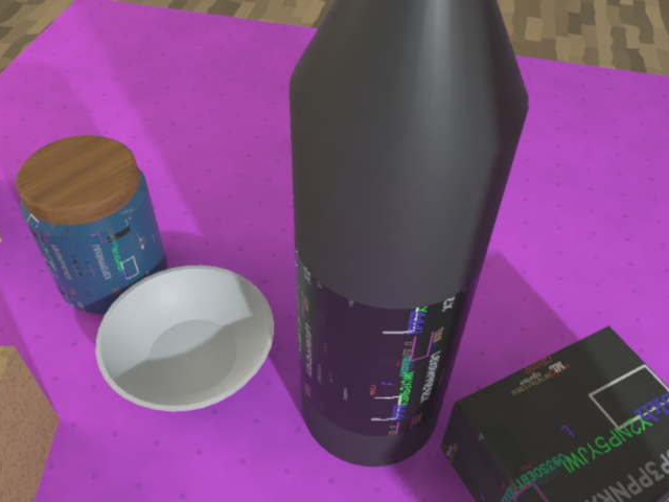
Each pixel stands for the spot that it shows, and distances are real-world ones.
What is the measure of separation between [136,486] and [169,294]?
0.416 ft

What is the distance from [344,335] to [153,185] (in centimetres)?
31.0

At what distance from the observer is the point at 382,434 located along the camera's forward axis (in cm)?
35.0

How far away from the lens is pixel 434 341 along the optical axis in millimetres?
292

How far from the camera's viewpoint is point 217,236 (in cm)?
50.3

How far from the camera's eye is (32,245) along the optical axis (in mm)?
493

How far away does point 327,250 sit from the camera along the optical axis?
0.255 m

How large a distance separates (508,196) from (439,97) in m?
0.358

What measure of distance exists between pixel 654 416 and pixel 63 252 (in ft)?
1.161

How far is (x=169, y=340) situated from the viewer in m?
0.433

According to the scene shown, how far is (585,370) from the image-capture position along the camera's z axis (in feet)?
1.187

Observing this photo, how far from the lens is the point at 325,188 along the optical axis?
0.762ft

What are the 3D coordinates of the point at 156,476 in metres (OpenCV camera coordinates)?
(-0.103, 0.130, 0.375)

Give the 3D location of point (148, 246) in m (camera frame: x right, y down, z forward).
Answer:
(-0.123, -0.003, 0.431)

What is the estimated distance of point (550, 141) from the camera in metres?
0.591

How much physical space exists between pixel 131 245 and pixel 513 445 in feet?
0.848

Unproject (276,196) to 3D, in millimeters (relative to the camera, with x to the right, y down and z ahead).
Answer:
(-48, -45, 535)

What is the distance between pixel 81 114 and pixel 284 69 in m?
0.202
